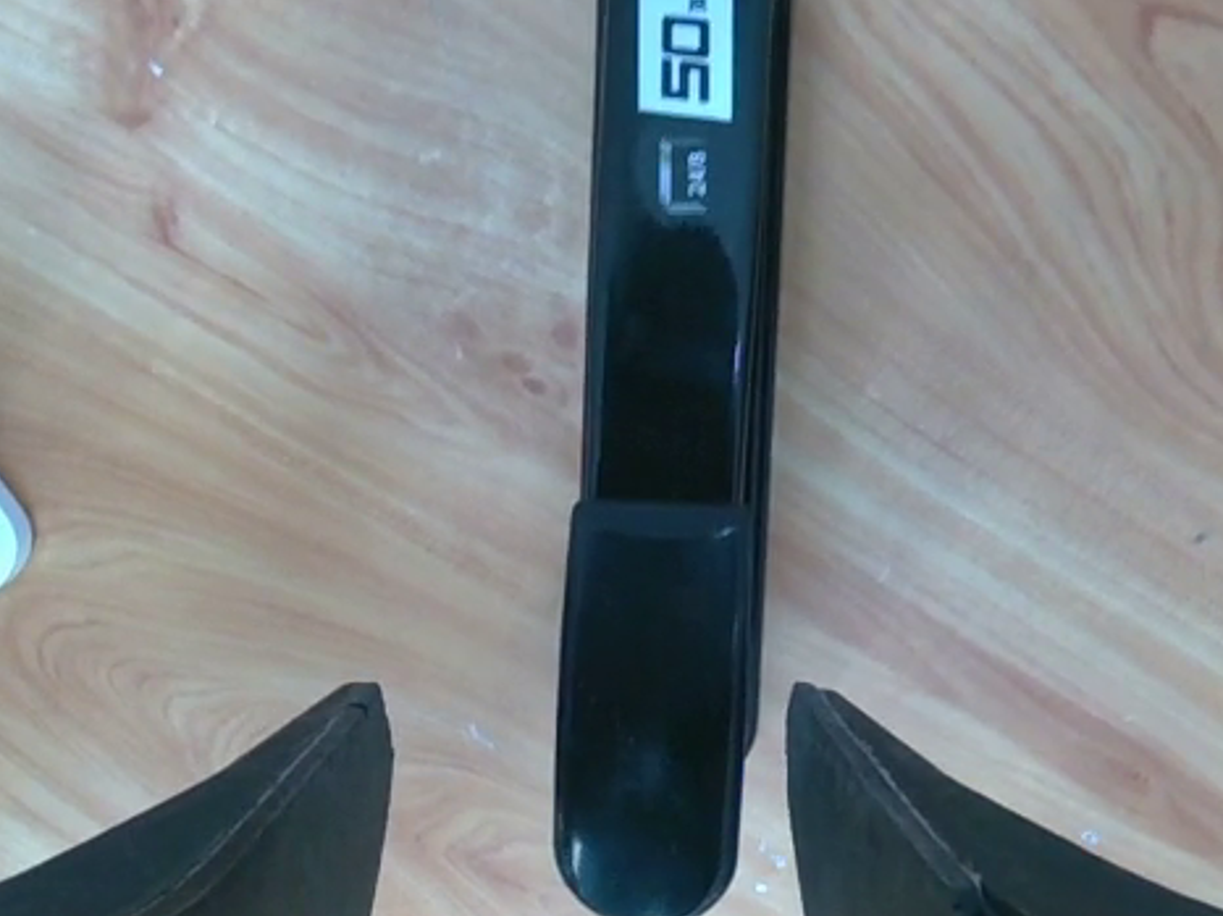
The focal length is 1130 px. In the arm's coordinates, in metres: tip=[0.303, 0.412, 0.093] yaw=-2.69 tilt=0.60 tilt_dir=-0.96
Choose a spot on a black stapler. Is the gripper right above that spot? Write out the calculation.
Black stapler: pixel (694, 6)
Spot straight below the gripper: (567, 646)
Offset right in the picture ≈ 0.018 m
Offset up in the picture ≈ 0.094 m
Picture right, in the arm's axes = (cos(yaw), sin(yaw)) = (cos(-2.69), sin(-2.69)) = (-0.900, -0.436)
Picture up, in the arm's axes = (-sin(yaw), cos(yaw)) = (0.436, -0.900)
Move = offset right · picture right + offset up · picture up = 0.018 · (-0.900, -0.436) + 0.094 · (0.436, -0.900) = (0.025, -0.092) m
Goal = tip + move = (0.303, 0.412) + (0.025, -0.092) = (0.328, 0.320) m
Length of the move = √(0.025² + (-0.092)²) = 0.095 m
Lined up (within 0.02 m)? 0.095 ≥ 0.02, so no
